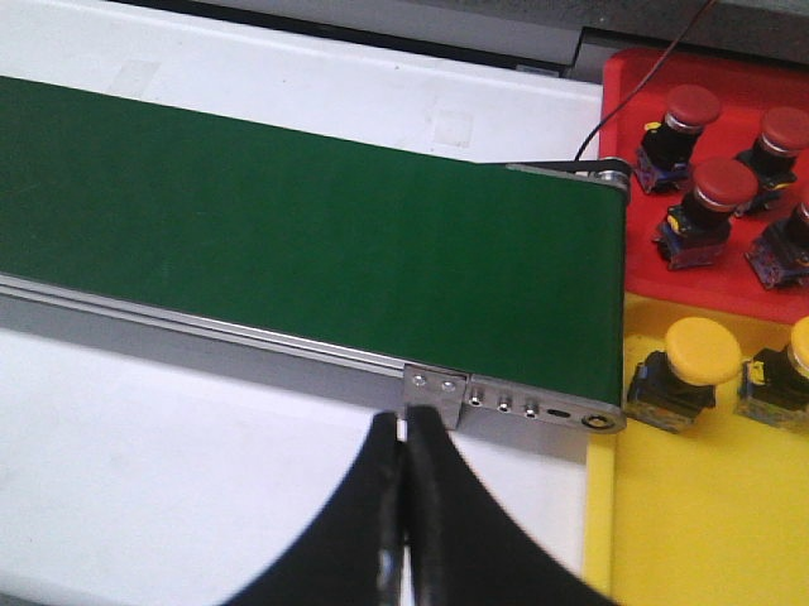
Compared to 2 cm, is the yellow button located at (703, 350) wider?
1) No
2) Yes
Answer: 2)
